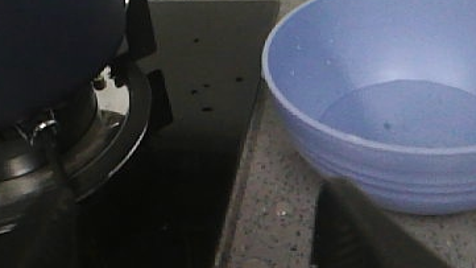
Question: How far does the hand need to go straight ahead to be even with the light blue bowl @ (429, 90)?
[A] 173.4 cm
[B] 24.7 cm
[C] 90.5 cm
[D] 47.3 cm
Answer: [B] 24.7 cm

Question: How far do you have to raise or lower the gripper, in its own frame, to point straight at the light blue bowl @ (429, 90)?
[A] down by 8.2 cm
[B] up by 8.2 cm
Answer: [A] down by 8.2 cm

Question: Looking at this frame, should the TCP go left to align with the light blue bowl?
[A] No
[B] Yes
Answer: [A] No

